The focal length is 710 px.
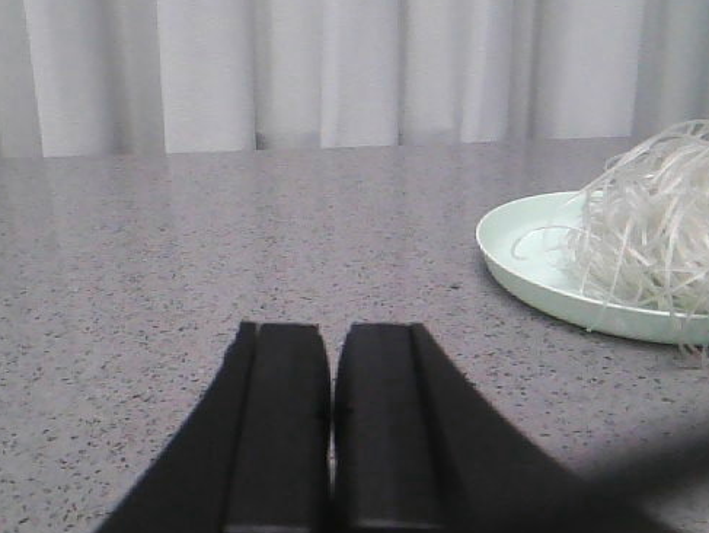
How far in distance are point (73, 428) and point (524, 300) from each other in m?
0.218

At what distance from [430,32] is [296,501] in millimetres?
683

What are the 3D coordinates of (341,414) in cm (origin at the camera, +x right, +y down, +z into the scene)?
(-0.2, 1.9, 9.5)

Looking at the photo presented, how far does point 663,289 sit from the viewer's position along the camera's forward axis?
1.063 ft

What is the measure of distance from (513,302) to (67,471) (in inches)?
8.95

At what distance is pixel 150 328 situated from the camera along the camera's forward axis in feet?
1.186

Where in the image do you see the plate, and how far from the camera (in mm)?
(524, 255), 429 mm

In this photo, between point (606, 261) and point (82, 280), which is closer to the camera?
point (606, 261)

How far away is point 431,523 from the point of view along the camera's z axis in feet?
0.246

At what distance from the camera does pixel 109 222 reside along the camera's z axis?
0.516m

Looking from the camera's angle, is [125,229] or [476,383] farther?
[125,229]

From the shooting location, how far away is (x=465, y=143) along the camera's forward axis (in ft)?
2.376

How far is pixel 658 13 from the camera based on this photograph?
0.718 metres

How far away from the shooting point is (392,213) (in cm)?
51.8

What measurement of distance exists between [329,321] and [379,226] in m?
0.143

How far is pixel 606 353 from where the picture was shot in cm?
33.1

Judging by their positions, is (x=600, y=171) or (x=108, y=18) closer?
(x=600, y=171)

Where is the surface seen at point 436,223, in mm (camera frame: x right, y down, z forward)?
(57, -30, 496)
